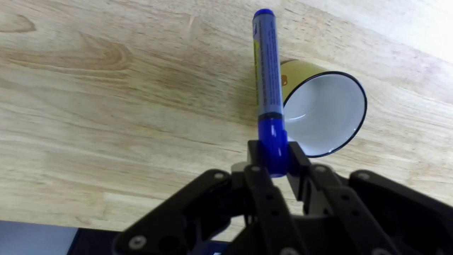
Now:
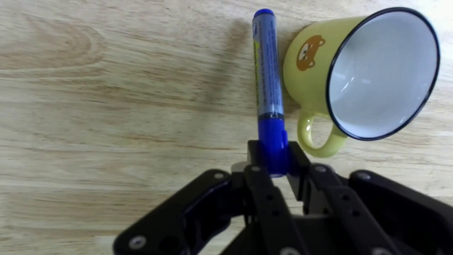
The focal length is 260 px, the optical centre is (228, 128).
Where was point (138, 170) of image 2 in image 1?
[142, 149]
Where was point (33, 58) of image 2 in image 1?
[80, 61]
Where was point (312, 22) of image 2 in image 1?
[290, 59]
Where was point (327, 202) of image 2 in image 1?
on the gripper
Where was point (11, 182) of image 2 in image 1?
[51, 144]
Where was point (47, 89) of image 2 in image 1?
[86, 83]
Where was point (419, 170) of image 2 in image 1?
hidden
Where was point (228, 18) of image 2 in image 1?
[225, 50]
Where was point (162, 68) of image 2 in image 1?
[171, 79]
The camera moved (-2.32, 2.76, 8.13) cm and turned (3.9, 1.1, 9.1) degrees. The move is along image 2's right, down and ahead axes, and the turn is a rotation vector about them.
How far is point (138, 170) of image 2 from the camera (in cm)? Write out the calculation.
In image 1: (142, 149)
Lens distortion: small
Corrected for the turn = (142, 149) rotated by (-3.9, -1.1, -9.1) degrees = (141, 181)
Shift in y = 181 - 170 = 11 px
Pixels from centre = 181 - 128 = 53 px
Depth = (focal length * move down - pixels from centre * move ahead) / shift = (260 * 2.76 - 53 * 8.13) / 11 = (717.6 - 430.89) / 11 = 286.71 / 11 = 26.1 cm
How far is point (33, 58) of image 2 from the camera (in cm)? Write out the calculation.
In image 1: (80, 61)
Lens distortion: small
Corrected for the turn = (80, 61) rotated by (-3.9, -1.1, -9.1) degrees = (68, 103)
Shift in y = 103 - 58 = 45 px
Pixels from centre = 103 - 128 = -25 px
Depth = (focal length * move down - pixels from centre * move ahead) / shift = (260 * 2.76 - (-25) * 8.13) / 45 = (717.6 - (-203.25)) / 45 = 920.85 / 45 = 20.5 cm
